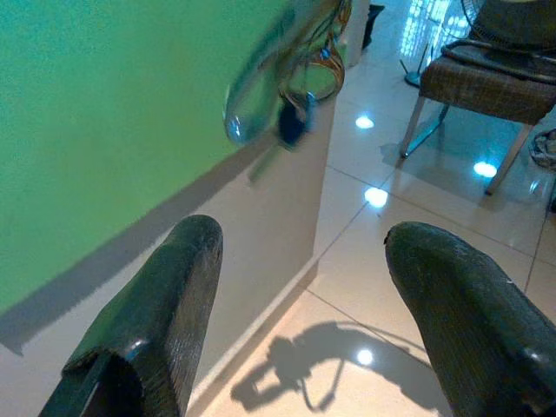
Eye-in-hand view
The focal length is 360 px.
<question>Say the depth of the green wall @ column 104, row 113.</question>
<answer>287 mm.</answer>
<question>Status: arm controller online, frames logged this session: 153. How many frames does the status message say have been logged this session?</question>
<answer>153 frames</answer>
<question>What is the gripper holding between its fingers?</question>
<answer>Nothing</answer>
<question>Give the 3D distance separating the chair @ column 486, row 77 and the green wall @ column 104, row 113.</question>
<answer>1114 mm.</answer>
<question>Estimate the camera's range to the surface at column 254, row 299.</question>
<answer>803 mm.</answer>
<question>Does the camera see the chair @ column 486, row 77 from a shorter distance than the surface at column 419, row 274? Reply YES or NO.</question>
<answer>NO.</answer>
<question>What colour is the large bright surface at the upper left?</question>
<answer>Green</answer>
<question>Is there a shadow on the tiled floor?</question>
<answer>Yes, a dark shadow falls on the floor tiles.</answer>
